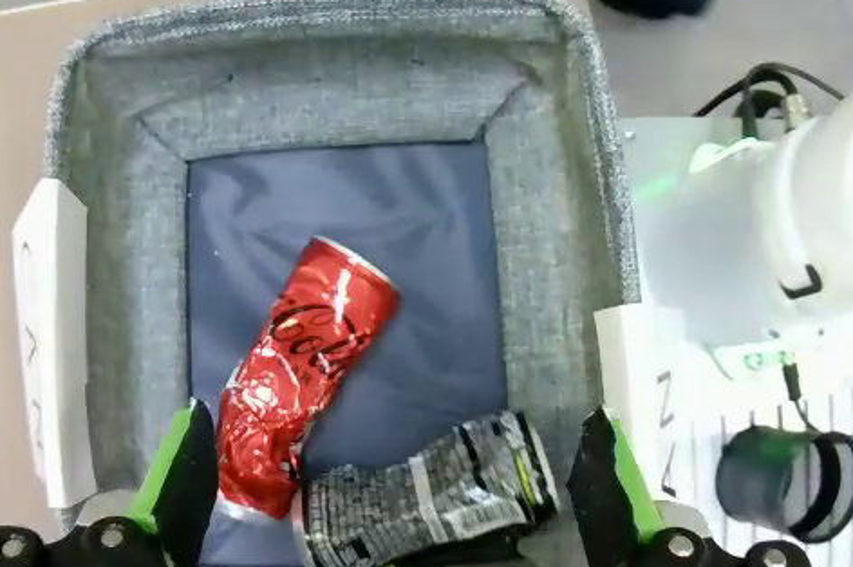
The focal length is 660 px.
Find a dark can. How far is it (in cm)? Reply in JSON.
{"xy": [431, 497], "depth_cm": 26.1}
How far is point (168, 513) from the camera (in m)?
0.11
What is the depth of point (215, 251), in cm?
33.3
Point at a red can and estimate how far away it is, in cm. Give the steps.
Location: (295, 396)
Edges: (228, 503), (358, 257)
Span in the image = sqrt((358 - 228)^2 + (503 - 257)^2) = 278 px
True span ≈ 12.2 cm
Distance = focal length * true span / span in the image = 660 * 12.2 / 278 = 29.0 cm
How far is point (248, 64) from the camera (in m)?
0.29
